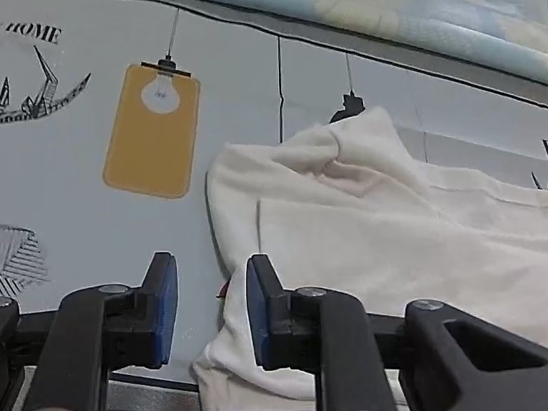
If this image were projected onto a see-through screen, is the yellow lamp tag located at column 152, row 130 on the left or right for viewers on the projector's side?

left

Turn this picture through a full turn: is the yellow lamp tag located at column 152, row 130 then on the right or left of it?

left

Would panning the wrist camera slightly left bring the white garment located at column 445, row 268 nearer the image centre?

no

